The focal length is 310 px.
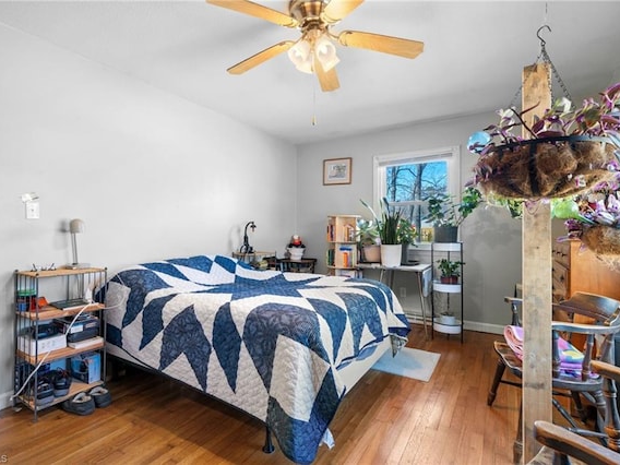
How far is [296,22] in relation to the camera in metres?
1.67

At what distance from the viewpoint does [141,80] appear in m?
2.75

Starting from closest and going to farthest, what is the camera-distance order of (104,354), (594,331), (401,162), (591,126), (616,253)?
(591,126), (616,253), (594,331), (104,354), (401,162)

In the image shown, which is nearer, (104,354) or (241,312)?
(241,312)

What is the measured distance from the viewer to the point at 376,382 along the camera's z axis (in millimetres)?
2406

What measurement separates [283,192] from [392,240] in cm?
180

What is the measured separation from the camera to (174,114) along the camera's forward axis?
9.93 feet

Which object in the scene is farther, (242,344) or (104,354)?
(104,354)

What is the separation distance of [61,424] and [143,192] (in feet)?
5.76

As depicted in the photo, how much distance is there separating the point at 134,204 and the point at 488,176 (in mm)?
2720

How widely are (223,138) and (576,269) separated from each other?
11.0 feet

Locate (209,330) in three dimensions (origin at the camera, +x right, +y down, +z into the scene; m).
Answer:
(-0.60, 0.58, 1.85)

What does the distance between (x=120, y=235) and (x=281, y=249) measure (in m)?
2.24

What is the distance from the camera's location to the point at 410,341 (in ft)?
10.7

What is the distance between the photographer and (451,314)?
331 centimetres

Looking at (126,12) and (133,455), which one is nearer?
(133,455)

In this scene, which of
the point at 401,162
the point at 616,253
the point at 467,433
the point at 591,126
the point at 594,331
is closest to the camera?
the point at 591,126

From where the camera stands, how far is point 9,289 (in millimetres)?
2025

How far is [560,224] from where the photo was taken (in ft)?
10.4

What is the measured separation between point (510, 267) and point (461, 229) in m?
0.63

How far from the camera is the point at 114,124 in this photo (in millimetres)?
2580

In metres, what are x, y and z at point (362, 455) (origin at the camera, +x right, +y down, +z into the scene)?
(0.27, 1.15, 1.61)

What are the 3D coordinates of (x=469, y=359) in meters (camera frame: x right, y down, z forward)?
(1.43, 1.14, 2.80)
